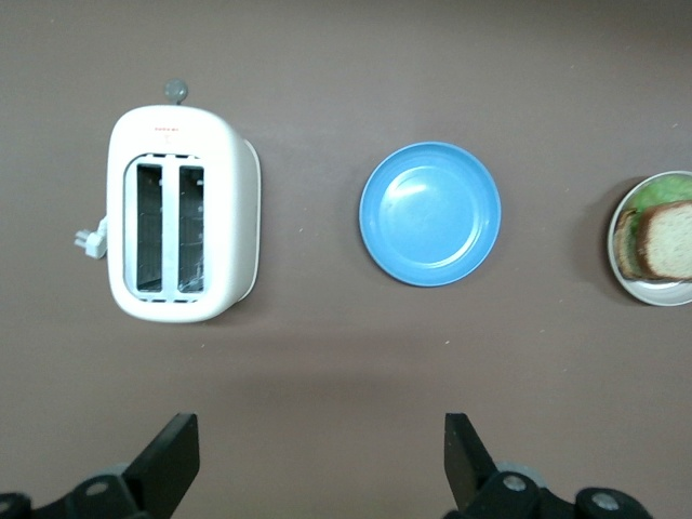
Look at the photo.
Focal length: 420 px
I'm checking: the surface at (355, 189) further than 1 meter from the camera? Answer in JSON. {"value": false}
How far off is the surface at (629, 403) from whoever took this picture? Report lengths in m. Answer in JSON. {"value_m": 0.650}
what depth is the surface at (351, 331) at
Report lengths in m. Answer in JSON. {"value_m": 0.607}
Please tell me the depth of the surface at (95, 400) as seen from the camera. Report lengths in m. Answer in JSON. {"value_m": 0.588}
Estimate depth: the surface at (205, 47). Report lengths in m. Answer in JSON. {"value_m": 0.559}
